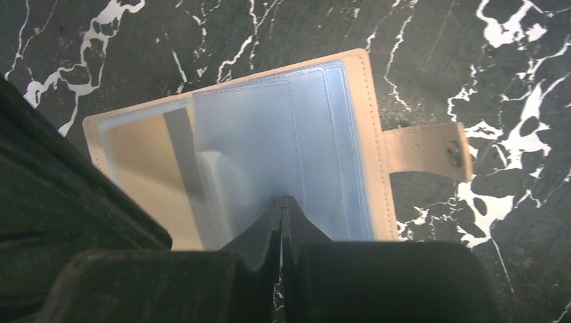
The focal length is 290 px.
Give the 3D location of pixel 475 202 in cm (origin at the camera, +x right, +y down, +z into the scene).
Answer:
(9.4, 1.9, 14.4)

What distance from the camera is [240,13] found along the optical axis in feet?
0.481

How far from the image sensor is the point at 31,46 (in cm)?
16.7

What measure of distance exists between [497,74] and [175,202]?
0.577 ft

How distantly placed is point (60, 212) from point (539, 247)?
198 mm

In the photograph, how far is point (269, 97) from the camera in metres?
0.149

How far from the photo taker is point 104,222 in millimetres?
84

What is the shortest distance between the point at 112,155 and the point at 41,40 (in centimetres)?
7.7

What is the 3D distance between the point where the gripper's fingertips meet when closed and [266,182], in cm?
1.0

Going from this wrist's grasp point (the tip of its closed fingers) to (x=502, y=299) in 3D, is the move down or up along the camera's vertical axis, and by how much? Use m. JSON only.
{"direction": "down", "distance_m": 0.052}

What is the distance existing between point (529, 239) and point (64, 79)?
10.40 inches

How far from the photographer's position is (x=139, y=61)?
0.159 metres

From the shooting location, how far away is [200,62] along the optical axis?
0.504 feet

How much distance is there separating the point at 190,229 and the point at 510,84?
0.586 ft

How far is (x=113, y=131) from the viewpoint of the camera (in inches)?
6.51

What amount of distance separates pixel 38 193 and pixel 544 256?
205 millimetres

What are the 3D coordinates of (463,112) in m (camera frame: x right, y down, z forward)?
(0.085, -0.025, 0.138)

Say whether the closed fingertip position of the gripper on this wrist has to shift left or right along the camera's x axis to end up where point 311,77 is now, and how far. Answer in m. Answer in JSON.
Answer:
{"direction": "right", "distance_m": 0.021}

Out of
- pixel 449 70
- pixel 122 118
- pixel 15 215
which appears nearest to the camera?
pixel 15 215

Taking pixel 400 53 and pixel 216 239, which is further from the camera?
pixel 216 239

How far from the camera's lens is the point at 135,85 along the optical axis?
0.529 feet

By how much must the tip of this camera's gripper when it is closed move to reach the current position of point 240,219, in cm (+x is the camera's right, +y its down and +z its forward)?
(-1.7, 1.3, 1.1)

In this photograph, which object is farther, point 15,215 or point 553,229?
point 553,229

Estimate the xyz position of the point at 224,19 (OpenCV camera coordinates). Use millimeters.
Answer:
(-31, -74, 148)

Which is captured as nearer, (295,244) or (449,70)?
(295,244)

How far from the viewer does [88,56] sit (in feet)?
0.534

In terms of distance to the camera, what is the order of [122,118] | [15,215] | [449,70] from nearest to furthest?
[15,215]
[449,70]
[122,118]
